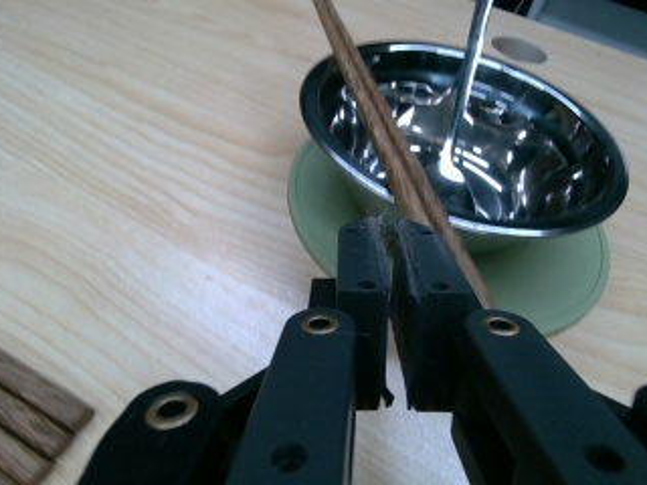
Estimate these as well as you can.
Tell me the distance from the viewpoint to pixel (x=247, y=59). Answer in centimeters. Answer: 29.7
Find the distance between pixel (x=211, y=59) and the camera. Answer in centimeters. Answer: 29.1
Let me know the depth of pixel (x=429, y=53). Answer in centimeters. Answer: 22.3
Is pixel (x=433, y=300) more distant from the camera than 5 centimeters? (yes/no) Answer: Yes
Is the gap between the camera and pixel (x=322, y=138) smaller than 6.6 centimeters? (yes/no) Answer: No
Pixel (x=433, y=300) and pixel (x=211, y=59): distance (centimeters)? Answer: 26.8
